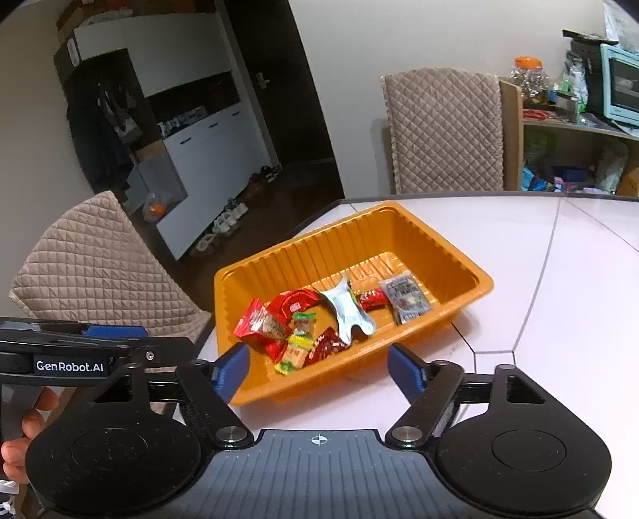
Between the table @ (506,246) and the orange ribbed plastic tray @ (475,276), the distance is 17 cm.
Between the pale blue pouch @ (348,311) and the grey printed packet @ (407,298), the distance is 7 cm.
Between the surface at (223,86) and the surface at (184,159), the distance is 102 cm.
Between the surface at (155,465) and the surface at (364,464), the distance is 4 cm.
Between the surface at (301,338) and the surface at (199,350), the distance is 16 cm.
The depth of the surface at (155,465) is 4 cm.
